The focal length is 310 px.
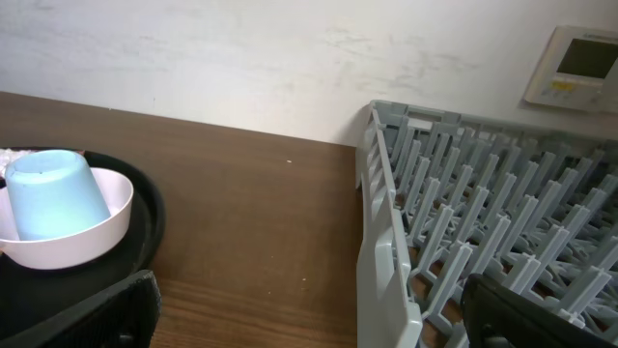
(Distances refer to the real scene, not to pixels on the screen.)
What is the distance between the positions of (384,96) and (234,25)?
0.29 m

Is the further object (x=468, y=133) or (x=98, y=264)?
(x=468, y=133)

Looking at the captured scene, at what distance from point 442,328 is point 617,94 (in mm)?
537

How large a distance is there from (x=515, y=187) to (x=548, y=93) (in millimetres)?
204

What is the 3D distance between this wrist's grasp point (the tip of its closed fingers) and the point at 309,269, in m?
0.25

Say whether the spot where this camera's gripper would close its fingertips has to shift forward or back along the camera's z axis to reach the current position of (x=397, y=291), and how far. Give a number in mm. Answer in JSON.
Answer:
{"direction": "forward", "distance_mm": 105}

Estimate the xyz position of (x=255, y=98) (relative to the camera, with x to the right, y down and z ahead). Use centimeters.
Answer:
(-9.6, -14.1, 59.4)

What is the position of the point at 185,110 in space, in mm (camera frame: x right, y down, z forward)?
(-238, -123, 619)

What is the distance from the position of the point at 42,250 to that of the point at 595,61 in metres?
0.76

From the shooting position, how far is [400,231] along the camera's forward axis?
0.23 m

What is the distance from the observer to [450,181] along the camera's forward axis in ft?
1.62

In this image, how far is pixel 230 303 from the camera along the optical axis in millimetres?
283

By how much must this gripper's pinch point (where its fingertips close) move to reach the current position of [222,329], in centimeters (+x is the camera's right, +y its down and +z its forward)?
(-7.0, 9.6, 16.5)

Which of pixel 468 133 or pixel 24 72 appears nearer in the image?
pixel 468 133

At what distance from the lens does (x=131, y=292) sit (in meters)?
0.08

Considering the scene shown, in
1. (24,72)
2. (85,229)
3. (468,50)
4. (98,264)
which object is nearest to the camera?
(85,229)

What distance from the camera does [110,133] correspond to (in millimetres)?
535

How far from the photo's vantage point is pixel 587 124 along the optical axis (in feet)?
1.82

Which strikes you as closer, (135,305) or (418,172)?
(135,305)

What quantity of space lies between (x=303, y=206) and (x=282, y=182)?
0.210 feet

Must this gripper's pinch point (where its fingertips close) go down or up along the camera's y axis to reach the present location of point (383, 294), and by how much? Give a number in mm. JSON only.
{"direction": "down", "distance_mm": 52}

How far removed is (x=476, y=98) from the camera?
1.818 ft

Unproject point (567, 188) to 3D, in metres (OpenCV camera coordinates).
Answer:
(0.395, 0.023, 0.469)

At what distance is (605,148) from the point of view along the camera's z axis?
0.54 m

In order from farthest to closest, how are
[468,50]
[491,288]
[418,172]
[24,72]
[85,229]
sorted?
[24,72] → [468,50] → [418,172] → [85,229] → [491,288]

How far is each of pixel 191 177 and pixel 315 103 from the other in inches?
10.43

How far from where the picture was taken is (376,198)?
12.53 inches
